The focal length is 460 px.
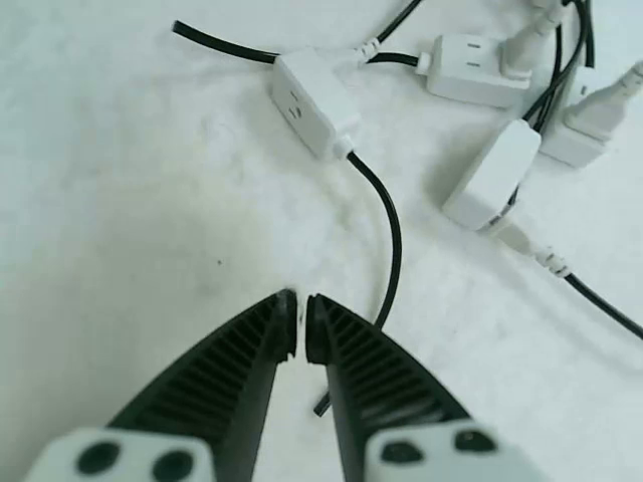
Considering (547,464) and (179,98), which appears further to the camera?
(179,98)

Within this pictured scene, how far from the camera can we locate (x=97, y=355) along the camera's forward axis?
0.204 m

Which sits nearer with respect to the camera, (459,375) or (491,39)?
(459,375)

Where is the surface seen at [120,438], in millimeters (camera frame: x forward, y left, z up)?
(74, 32, -33)

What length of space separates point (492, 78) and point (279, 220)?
5.28 inches

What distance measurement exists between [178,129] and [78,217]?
0.067 meters

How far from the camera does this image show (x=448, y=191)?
0.232m

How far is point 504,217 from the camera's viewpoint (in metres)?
0.209

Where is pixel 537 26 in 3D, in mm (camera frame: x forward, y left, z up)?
(213, -103, 97)

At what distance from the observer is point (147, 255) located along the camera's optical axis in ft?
0.718

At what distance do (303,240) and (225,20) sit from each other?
0.133m

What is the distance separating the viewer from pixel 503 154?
0.211 m

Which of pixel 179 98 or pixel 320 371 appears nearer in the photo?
pixel 320 371

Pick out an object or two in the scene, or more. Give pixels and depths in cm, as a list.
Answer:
- outlet socket (306,100): 21.5 cm

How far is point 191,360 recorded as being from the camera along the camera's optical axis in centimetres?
9.8

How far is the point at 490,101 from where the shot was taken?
0.247m

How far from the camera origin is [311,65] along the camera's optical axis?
0.221 metres

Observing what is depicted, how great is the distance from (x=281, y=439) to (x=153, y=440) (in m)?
0.134
